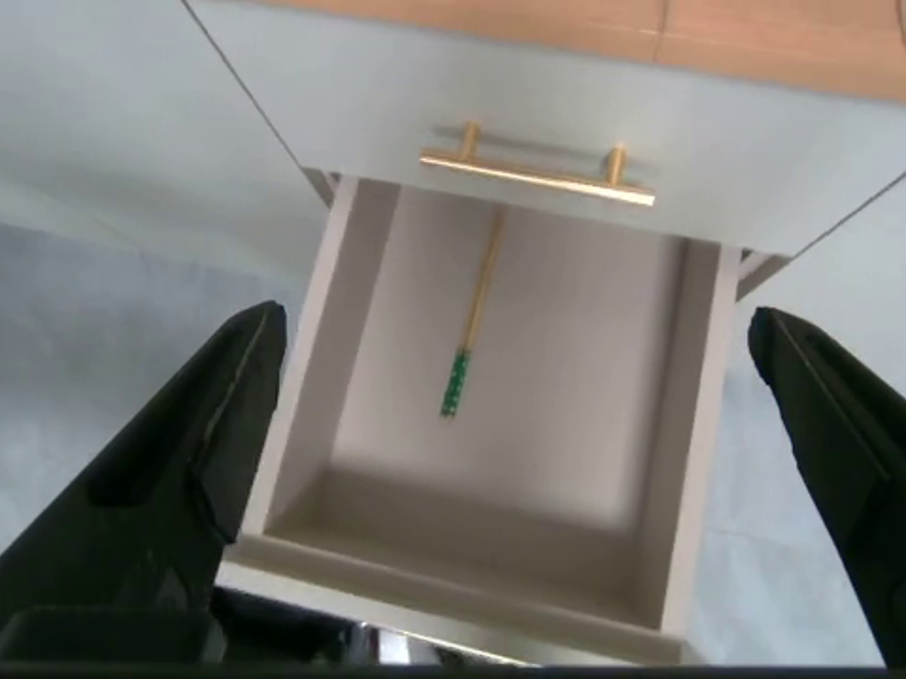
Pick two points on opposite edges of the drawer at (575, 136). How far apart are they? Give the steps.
Physical size ≈ 37.8 cm
Opposite edges: (245, 83), (884, 186)
Size in the image = √((884 − 245)² + (186 − 83)²) = 647 px
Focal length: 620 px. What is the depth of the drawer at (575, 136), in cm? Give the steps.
Distance from the camera = focal length × physical size / size in the image = 620 × 37.8 / 647 = 36.2 cm
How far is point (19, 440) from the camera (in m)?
1.057
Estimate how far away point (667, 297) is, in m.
0.638
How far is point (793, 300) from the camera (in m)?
0.561
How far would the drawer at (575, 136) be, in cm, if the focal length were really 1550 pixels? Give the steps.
Distance from the camera = focal length × physical size / size in the image = 1550 × 37.8 / 647 = 90.6 cm
